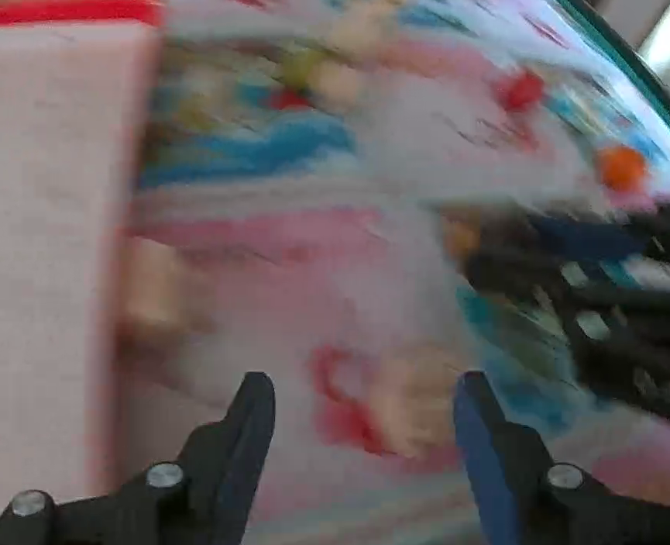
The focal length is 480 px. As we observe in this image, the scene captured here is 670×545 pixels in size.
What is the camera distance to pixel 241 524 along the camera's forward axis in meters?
0.080

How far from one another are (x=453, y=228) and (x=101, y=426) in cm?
17.8

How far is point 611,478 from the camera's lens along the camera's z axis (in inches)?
6.69

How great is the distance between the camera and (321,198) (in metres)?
0.219

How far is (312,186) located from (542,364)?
0.442ft

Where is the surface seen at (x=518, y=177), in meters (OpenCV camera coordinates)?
(0.107, -0.055, 0.260)

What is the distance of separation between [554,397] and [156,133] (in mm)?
225

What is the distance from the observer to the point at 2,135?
0.196 metres

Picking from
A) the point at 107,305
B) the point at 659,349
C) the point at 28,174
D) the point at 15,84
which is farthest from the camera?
the point at 15,84

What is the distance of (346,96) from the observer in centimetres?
23.2

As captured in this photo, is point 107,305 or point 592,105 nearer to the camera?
point 107,305

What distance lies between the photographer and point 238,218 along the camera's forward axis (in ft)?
0.670

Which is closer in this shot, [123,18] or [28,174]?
[28,174]

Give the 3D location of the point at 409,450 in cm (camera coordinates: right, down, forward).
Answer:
(2.7, 6.6, 16.6)

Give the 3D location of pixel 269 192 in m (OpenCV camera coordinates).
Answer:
(-0.030, -0.036, 0.215)

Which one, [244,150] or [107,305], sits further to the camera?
[244,150]

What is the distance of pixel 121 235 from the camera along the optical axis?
15.5cm

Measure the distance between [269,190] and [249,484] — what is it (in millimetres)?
150

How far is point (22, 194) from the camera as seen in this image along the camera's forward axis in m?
0.182

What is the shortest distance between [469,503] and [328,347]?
81mm

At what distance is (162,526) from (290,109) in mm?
222

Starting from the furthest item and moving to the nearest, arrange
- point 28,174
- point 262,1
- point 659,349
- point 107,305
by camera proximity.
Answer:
point 262,1, point 28,174, point 107,305, point 659,349

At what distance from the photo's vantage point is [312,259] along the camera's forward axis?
201 millimetres
